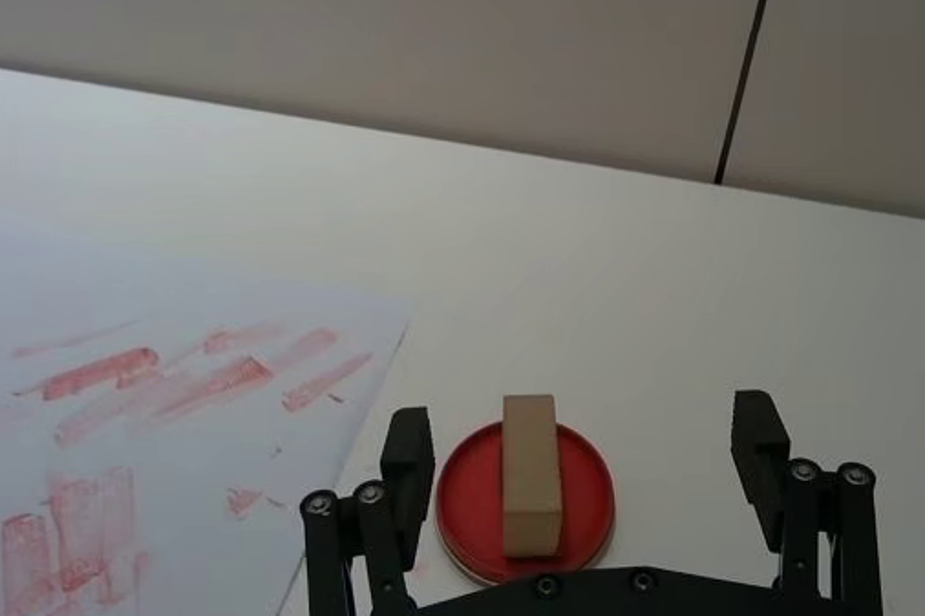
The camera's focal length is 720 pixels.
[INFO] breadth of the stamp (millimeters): 19
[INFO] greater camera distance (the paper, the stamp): paper
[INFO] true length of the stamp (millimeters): 54
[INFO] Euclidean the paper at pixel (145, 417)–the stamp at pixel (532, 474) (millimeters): 164
